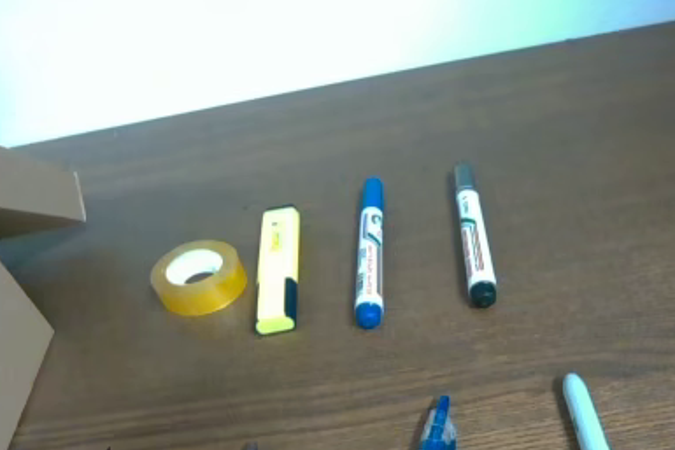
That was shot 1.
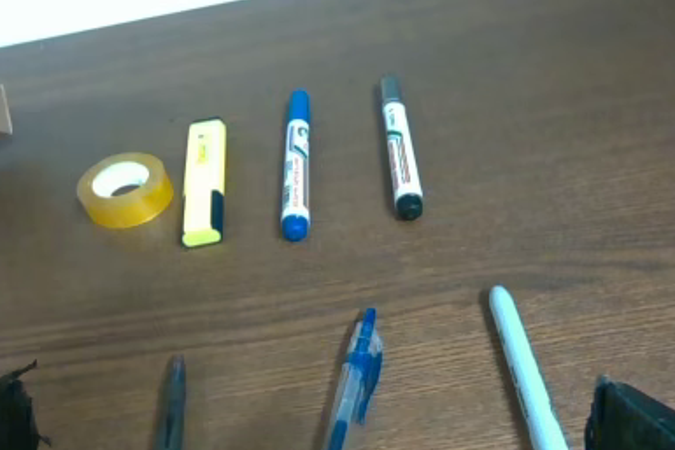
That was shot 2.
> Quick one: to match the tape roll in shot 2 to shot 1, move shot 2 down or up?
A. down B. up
A
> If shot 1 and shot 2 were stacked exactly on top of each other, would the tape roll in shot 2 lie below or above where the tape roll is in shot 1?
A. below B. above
B
